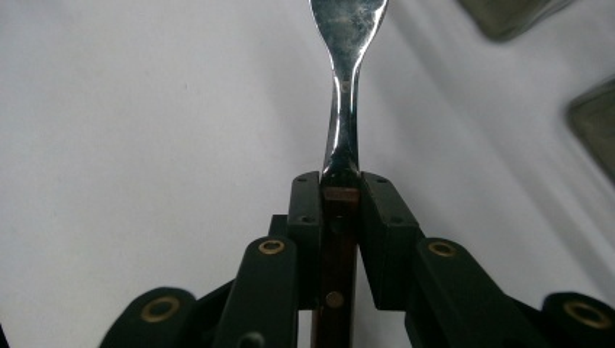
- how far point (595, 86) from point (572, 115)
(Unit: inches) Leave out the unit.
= 0.8
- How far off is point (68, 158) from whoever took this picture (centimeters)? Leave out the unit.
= 15.3
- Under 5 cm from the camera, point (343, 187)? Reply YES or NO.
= NO
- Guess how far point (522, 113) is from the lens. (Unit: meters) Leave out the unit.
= 0.137
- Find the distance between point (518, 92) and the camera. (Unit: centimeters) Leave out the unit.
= 13.8
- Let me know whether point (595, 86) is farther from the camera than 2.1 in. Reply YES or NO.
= YES
